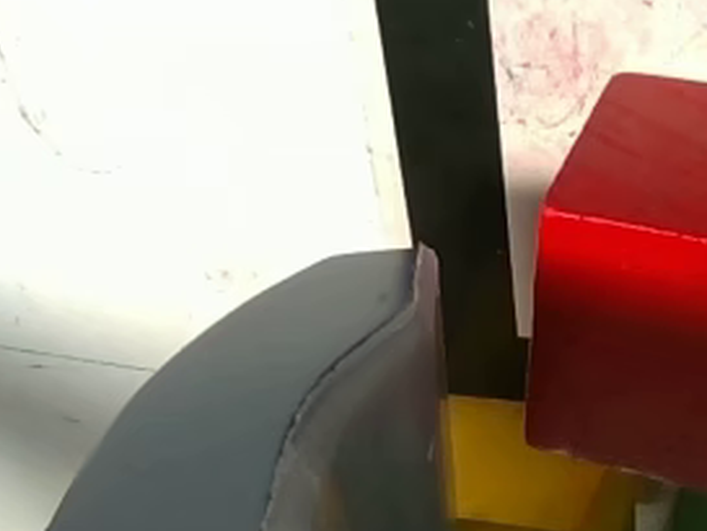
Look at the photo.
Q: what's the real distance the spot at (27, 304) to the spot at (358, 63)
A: 111 mm
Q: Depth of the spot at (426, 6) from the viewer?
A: 156 mm or so.
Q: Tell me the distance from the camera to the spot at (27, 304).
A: The depth is 236 mm.
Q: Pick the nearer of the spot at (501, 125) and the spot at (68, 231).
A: The spot at (501, 125).
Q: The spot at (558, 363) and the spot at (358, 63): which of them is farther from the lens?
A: The spot at (358, 63), by depth.
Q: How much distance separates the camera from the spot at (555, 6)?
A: About 147 mm.
